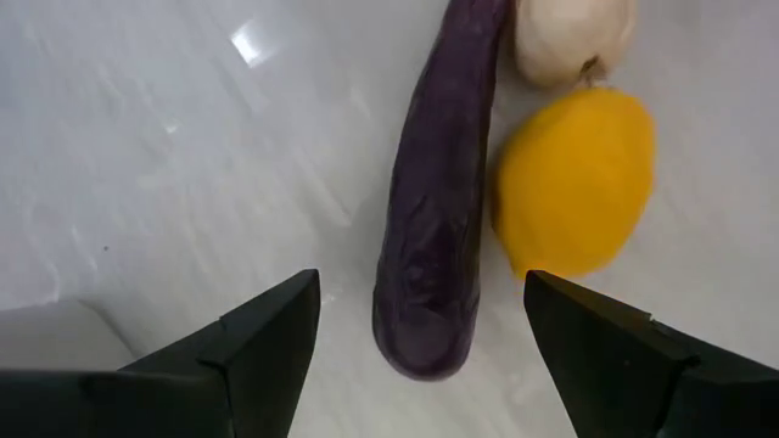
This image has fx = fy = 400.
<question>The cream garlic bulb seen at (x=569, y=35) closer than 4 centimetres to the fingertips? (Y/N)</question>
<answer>N</answer>
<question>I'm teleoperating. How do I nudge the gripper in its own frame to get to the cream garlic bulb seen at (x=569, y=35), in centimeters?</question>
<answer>4.7 centimetres to the right, then 6.9 centimetres up, then 4.3 centimetres forward</answer>
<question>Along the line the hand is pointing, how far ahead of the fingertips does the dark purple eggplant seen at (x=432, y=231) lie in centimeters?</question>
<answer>approximately 2.8 centimetres</answer>
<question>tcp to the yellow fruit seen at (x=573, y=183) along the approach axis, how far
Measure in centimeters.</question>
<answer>approximately 2.4 centimetres</answer>
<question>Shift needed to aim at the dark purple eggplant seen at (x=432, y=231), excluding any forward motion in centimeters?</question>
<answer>0.3 centimetres to the right, then 0.7 centimetres up</answer>
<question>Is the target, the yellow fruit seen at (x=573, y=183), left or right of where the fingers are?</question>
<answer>right</answer>
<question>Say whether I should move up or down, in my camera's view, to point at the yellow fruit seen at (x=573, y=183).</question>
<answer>up</answer>
